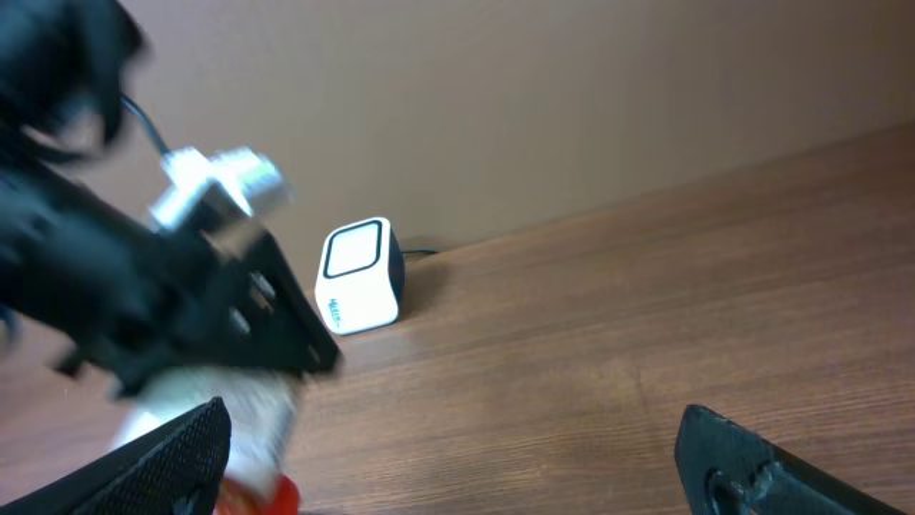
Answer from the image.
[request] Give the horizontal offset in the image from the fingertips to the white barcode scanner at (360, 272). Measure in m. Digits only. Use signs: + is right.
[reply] -0.104
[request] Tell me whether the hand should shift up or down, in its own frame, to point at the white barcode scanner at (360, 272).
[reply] down
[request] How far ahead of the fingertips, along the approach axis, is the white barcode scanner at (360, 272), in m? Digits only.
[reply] 0.384
